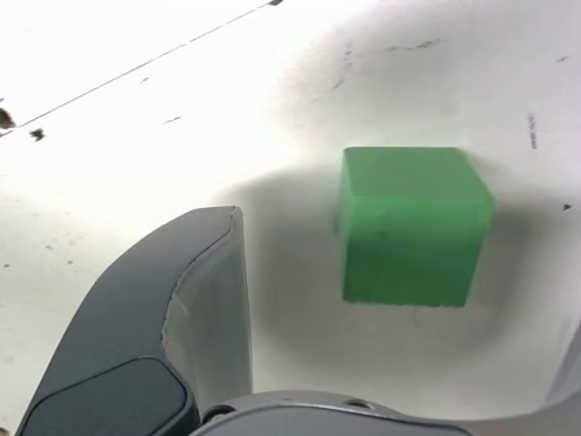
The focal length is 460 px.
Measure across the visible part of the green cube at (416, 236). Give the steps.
Real span ≈ 5.4 cm
Edge pixels: (416, 147), (416, 306)
Span in the image = 306 − 147 = 159 px
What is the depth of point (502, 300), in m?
0.191
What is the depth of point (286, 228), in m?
0.186
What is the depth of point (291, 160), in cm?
17.0
